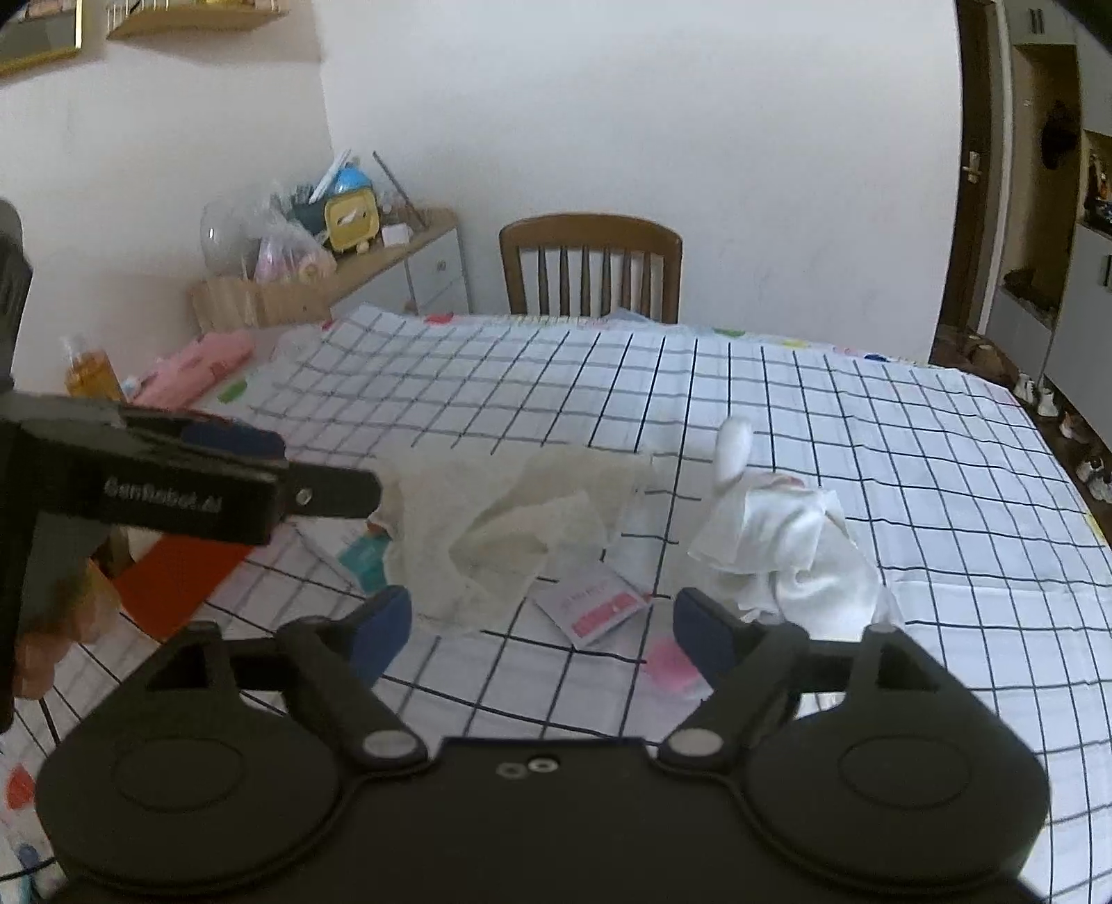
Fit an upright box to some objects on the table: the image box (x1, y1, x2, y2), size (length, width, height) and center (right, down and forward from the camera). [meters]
- white cloth: [372, 445, 651, 631], [0.212, 0.118, 0.050], [-0.017, 0.032, 0.351] m

